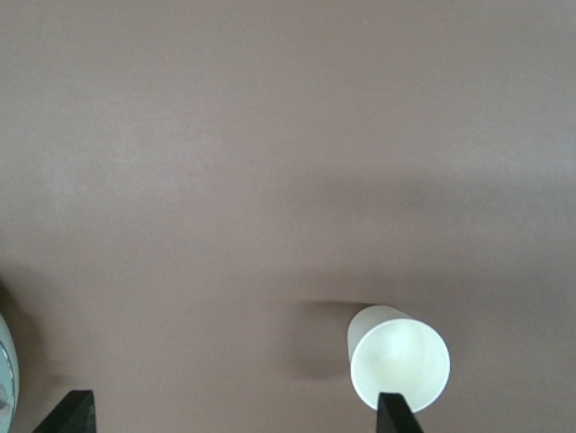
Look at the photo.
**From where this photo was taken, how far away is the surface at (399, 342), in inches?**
16.8in.

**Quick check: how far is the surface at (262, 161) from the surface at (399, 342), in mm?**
203mm.

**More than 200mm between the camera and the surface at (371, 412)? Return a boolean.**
True

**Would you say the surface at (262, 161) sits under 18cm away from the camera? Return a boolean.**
False

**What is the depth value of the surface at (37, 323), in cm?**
44.2cm.

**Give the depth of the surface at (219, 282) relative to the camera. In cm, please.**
44.4cm.

